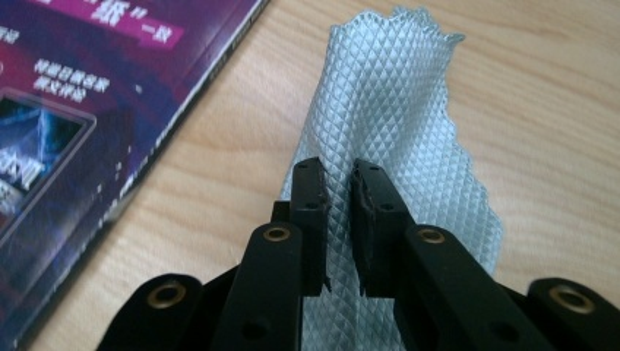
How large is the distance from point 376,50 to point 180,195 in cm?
8.5

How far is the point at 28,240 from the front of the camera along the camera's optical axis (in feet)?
0.36

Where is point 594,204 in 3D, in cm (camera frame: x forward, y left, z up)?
(11.8, -10.6, -1.1)

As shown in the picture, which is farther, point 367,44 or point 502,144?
point 502,144

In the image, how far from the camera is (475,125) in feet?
0.41

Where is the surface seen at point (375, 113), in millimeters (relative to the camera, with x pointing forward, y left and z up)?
(96, -20, 19)

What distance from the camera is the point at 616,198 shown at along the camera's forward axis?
11.8 cm

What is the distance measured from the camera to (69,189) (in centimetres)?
11.4

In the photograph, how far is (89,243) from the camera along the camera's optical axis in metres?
0.11

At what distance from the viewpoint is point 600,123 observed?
0.12 m

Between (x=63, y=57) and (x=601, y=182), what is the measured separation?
0.705ft

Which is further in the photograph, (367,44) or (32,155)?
(32,155)

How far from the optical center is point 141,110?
12.1 centimetres

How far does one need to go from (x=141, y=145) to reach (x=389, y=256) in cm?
9.8

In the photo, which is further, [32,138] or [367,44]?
[32,138]

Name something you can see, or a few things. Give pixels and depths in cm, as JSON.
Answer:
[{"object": "quilted cloth", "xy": [395, 95], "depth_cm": 9.5}]

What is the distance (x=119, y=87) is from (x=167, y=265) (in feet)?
0.23

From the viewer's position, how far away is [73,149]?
0.12 metres
